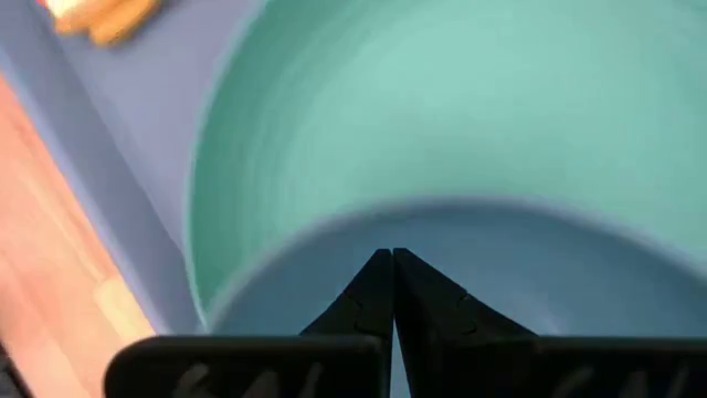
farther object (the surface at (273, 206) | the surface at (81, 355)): The surface at (81, 355)
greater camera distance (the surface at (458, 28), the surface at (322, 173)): The surface at (322, 173)
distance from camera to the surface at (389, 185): 160 mm
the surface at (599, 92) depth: 135 mm
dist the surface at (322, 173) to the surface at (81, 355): 208 mm
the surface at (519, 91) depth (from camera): 142 mm
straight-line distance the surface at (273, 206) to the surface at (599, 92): 144 mm
